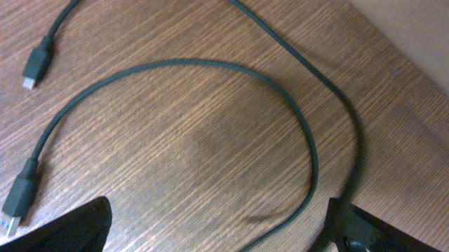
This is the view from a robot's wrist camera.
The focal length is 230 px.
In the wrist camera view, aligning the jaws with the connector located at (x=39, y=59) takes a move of 13.4 centimeters left and 4.7 centimeters up.
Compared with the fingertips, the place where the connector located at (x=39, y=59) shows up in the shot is higher.
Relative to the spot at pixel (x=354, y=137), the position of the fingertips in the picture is lower.
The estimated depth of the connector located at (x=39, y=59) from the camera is 16.4 centimeters.
